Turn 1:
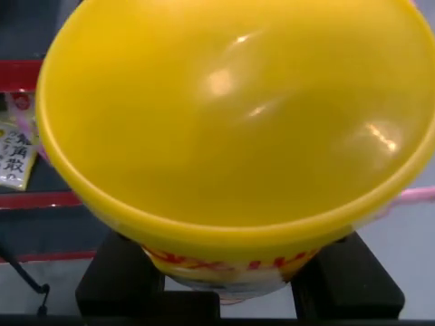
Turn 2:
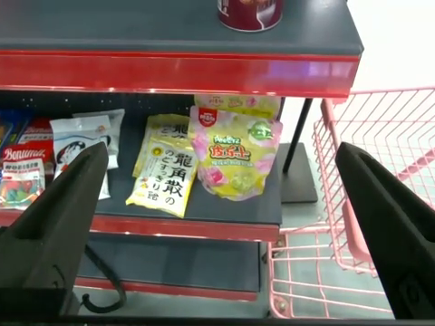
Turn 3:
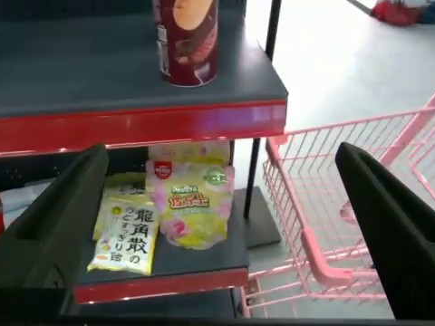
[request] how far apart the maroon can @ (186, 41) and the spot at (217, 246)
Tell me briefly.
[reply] Around 46.9 centimetres.
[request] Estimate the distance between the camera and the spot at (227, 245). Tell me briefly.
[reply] Roughly 65.3 centimetres from the viewpoint.
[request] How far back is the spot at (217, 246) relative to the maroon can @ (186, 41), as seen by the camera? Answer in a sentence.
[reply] The gap is 35.7 centimetres.
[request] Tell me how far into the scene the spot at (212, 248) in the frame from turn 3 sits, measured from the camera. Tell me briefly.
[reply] Around 64.6 centimetres.
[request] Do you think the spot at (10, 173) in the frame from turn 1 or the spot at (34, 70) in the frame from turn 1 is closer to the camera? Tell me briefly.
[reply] Closer: the spot at (34, 70) in the frame from turn 1
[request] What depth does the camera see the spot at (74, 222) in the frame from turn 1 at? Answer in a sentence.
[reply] It's 104.3 centimetres away.
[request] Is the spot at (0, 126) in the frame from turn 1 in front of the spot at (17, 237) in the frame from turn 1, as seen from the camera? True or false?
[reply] true
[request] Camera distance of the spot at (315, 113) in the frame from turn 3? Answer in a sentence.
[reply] I'd estimate 195.1 centimetres.
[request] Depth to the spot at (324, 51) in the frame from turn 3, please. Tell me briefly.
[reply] 255.8 centimetres or so.
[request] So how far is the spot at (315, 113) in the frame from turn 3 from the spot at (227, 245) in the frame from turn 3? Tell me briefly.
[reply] Just about 151.1 centimetres.
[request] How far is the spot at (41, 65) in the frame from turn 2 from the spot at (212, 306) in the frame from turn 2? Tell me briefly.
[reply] Just about 91.1 centimetres.
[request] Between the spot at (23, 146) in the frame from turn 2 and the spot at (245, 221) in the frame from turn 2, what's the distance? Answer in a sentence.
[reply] I get 55.2 centimetres.
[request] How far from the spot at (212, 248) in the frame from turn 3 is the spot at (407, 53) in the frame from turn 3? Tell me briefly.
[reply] Straight line: 271.3 centimetres.
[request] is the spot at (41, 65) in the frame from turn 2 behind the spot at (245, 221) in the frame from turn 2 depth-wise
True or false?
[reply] false
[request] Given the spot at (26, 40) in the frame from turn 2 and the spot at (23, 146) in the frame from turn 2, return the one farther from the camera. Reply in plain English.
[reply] Looks like the spot at (23, 146) in the frame from turn 2.
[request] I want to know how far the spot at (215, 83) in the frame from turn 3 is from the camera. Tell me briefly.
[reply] Close to 33.3 centimetres.
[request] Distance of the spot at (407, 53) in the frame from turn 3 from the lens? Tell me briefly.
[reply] Approximately 257.2 centimetres.
